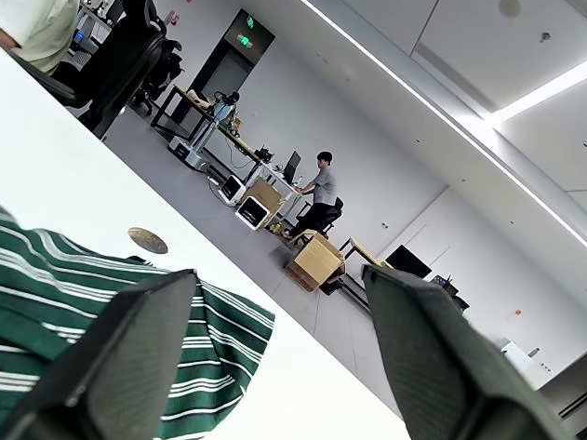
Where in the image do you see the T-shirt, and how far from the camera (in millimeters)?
(73, 300), 203 millimeters

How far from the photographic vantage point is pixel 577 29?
198.6 cm

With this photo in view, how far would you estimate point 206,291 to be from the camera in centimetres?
30.8

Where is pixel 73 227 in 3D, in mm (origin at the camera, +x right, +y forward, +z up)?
(-225, 286, -8)

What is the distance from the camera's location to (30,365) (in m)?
0.15

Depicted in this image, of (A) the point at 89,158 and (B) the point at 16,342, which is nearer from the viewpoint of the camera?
(B) the point at 16,342

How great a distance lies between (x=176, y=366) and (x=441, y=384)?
0.07 m

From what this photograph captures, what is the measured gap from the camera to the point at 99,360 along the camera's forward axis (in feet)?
0.16

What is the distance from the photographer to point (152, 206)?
426 mm

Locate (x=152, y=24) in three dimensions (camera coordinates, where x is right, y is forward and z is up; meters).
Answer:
(-0.508, 1.062, 0.700)

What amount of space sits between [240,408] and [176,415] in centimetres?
6.2

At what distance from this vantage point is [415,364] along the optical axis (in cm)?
6.7

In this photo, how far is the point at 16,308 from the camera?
0.18 m

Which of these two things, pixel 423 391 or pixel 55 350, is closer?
pixel 423 391

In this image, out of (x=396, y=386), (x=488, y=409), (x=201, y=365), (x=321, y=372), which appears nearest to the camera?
(x=488, y=409)

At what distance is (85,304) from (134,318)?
197 mm

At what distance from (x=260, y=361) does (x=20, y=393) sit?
8.19 inches

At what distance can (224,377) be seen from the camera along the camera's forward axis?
0.24 m
